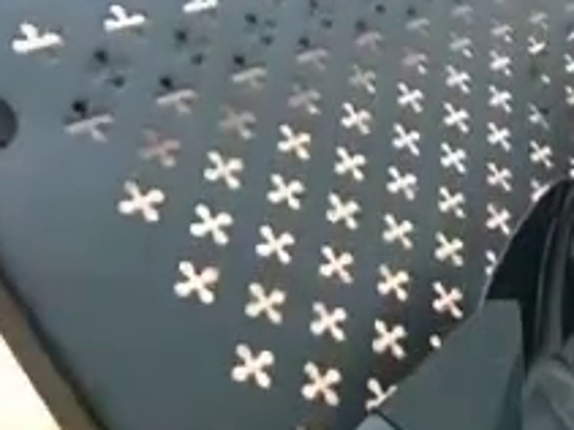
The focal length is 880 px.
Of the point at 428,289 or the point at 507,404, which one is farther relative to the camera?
the point at 428,289

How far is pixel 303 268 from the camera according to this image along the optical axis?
0.524ft

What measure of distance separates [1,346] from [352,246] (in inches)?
5.79

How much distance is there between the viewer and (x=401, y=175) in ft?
0.587

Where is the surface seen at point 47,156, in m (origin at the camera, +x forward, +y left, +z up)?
(0.154, 0.037, 0.009)

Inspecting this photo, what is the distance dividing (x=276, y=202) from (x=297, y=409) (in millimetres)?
38

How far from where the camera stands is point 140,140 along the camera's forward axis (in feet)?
0.528

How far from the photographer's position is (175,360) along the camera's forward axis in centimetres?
14.5

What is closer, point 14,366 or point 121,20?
point 121,20

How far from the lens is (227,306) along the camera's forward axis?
0.152 m

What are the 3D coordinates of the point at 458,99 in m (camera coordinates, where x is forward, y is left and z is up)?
(0.196, -0.038, 0.026)

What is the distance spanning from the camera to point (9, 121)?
154 mm

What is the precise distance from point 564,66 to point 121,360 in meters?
0.135

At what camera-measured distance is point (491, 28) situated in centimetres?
21.2

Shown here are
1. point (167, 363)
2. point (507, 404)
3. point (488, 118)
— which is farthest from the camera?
point (488, 118)

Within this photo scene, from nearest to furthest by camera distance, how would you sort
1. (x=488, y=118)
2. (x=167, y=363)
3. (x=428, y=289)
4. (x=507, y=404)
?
(x=507, y=404)
(x=167, y=363)
(x=428, y=289)
(x=488, y=118)

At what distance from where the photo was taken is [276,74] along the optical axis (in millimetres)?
178

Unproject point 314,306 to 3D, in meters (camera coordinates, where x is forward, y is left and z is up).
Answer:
(0.157, -0.005, -0.016)

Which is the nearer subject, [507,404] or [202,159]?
[507,404]

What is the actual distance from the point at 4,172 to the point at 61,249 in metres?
0.015

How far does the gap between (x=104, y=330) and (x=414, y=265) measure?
57 mm

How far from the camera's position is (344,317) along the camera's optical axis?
15.7cm
